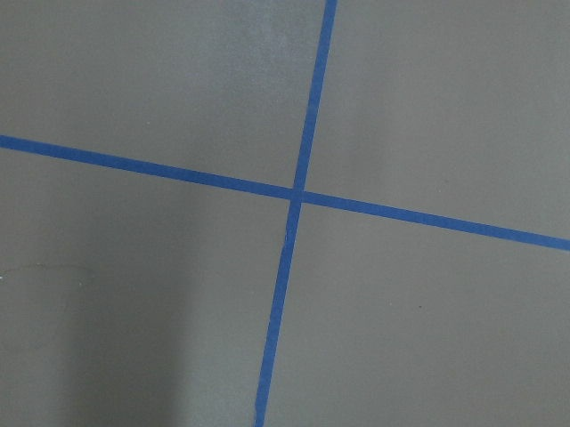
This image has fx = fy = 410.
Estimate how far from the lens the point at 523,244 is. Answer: 38.2 cm
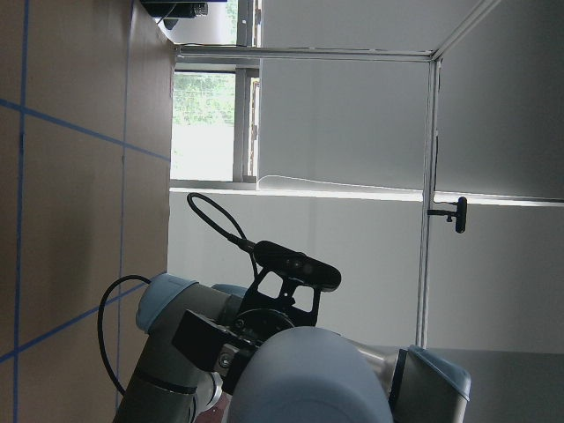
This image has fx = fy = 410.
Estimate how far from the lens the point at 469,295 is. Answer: 263.4 cm
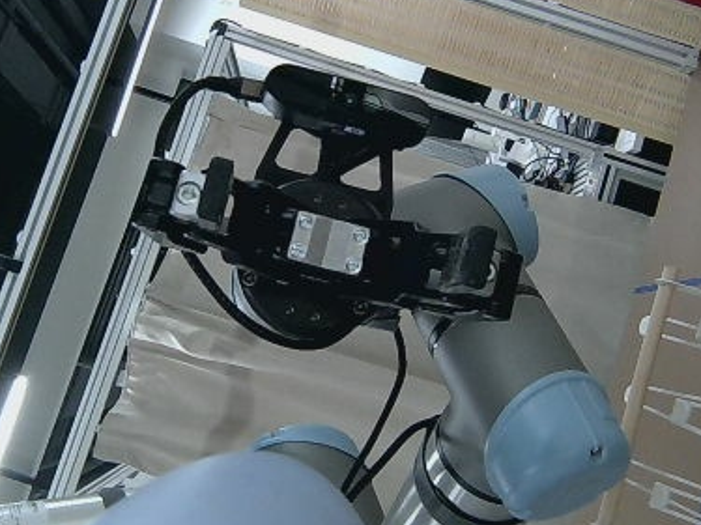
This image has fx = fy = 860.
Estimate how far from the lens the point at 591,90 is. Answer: 186.0 cm
